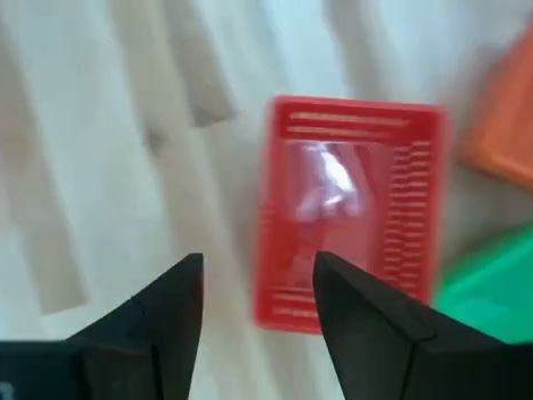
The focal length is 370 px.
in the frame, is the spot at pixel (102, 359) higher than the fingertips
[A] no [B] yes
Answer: A
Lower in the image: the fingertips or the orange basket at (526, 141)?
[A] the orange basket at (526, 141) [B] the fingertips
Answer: B
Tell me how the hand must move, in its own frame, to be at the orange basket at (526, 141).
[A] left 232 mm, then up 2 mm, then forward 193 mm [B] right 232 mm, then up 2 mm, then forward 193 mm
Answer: B
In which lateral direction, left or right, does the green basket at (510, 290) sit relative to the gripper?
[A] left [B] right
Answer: B
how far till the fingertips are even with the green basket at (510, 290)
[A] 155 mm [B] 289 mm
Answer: A
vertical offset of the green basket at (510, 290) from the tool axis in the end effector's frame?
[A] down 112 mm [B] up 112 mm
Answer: A
